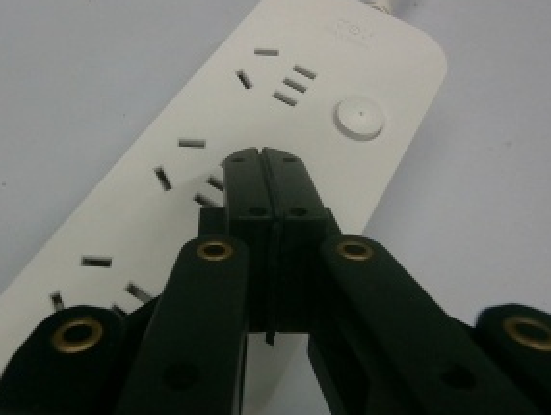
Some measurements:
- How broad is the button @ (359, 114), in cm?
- about 1.5 cm
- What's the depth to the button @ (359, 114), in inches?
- about 4.9 in
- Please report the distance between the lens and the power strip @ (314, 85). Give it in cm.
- about 13.2 cm
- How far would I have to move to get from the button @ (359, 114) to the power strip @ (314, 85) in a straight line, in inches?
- about 0.7 in
